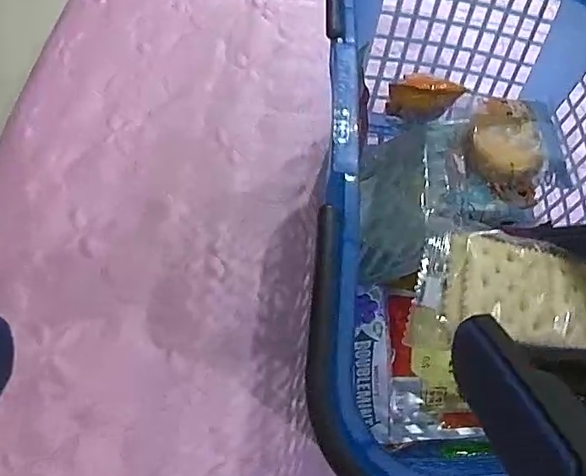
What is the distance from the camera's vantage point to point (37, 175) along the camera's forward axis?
0.296 meters

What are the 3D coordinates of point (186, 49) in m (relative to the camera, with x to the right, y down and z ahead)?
(-0.078, -0.140, 0.362)

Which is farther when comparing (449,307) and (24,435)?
(24,435)

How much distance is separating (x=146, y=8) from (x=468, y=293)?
339 millimetres

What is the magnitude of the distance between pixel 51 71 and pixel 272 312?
238 mm

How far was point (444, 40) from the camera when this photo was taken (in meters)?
0.293

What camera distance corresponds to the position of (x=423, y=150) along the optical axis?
0.849 ft

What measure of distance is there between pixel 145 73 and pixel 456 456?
12.40 inches

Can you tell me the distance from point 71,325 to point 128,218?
0.072 m

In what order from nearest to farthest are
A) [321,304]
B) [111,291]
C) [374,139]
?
[321,304] → [111,291] → [374,139]

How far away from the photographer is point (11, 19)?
97.5cm

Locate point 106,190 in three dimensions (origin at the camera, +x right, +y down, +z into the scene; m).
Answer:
(-0.112, -0.027, 0.298)

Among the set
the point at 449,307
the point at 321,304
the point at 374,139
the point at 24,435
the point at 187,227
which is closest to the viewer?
the point at 321,304

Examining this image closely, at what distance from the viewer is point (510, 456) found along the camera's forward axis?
0.291 ft

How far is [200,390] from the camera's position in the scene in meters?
0.252

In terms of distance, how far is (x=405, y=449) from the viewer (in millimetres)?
241

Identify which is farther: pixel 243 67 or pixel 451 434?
pixel 243 67

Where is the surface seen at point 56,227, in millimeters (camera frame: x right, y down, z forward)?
(-137, -3, 281)

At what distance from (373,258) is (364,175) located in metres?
0.047

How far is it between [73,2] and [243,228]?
0.843 ft

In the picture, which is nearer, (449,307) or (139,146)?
(449,307)

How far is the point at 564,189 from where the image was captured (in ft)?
0.938

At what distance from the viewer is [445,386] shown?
0.238m
